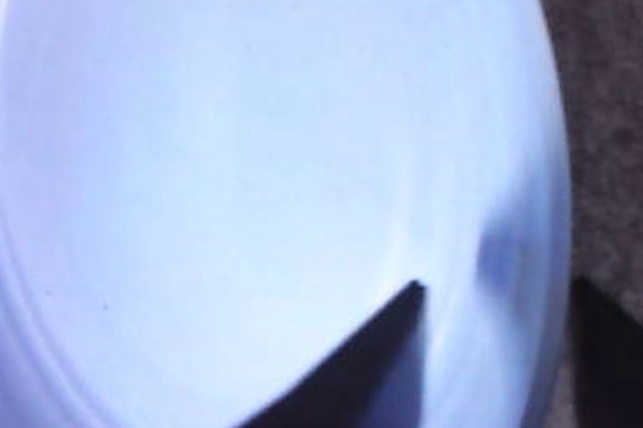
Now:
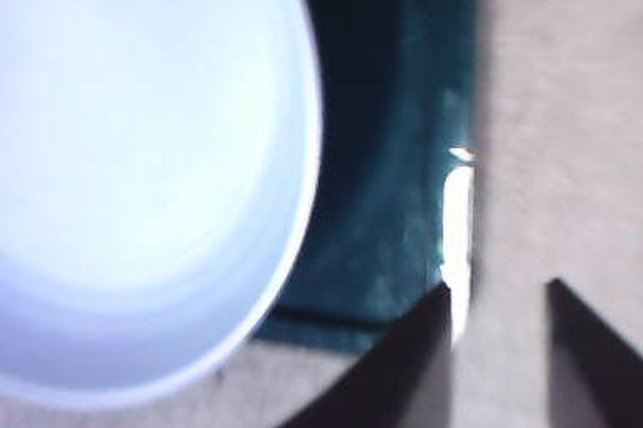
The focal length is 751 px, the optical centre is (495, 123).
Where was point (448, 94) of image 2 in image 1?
out of view
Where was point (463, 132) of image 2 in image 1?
out of view
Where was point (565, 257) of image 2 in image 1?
out of view
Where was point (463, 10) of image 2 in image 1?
out of view
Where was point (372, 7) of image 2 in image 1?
out of view
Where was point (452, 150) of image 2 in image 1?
out of view
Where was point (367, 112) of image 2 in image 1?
out of view
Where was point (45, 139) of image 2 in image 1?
out of view
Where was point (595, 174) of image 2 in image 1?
out of view
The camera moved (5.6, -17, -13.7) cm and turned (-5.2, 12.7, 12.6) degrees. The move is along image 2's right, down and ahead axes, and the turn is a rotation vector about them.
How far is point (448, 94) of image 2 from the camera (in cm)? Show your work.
Same point in image 1: out of view, so can't triangulate
Depth ≈ 19.9 cm
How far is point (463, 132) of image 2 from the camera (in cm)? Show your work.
Same point in image 1: out of view, so can't triangulate
Depth ≈ 20.1 cm
